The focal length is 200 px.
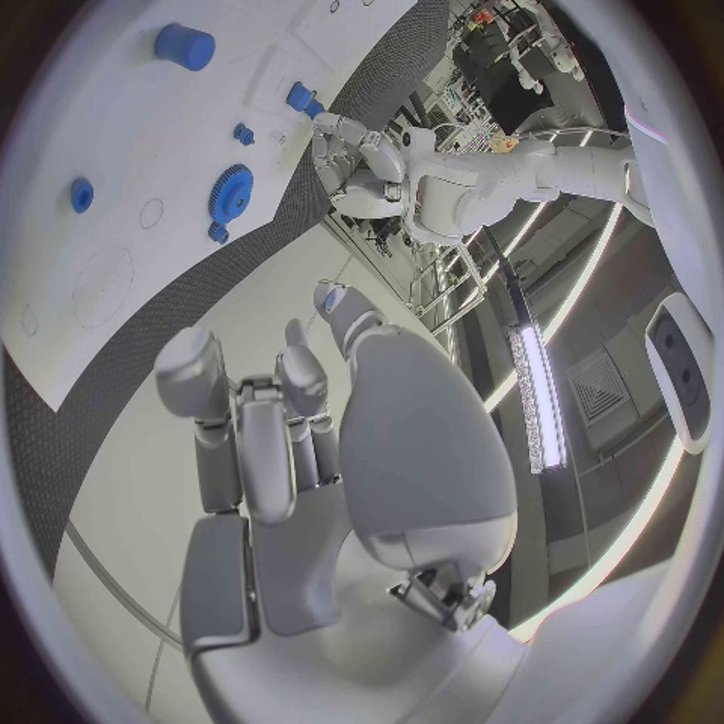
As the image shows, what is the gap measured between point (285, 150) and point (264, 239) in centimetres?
19.3

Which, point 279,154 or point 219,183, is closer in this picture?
point 219,183

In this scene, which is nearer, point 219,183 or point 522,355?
point 219,183

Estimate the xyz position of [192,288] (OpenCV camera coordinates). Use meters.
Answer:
(-0.241, -0.086, 0.239)

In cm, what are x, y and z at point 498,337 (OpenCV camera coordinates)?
(157.0, -21.1, 188.6)

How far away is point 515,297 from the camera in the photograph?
0.55 m

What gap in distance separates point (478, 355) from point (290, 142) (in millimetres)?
2380

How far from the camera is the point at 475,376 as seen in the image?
2.02 metres

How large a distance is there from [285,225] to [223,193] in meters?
0.30

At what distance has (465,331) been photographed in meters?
2.29

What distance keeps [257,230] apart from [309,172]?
0.14m

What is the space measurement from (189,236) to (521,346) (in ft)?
2.63

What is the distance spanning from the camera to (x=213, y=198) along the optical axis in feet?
0.53

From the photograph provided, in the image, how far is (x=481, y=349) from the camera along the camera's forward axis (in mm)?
2036

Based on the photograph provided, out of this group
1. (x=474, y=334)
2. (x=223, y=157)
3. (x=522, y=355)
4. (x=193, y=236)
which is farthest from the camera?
(x=474, y=334)

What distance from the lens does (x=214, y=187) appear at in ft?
0.51

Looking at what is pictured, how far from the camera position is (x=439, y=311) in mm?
2264

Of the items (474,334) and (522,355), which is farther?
(474,334)

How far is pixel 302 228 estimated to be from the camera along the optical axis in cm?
58.3

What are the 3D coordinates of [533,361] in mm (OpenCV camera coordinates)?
(549, 0, 482)

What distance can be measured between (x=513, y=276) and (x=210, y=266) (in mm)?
825

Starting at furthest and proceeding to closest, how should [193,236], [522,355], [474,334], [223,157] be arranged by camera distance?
[474,334], [522,355], [193,236], [223,157]

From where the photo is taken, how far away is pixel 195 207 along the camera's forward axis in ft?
0.49
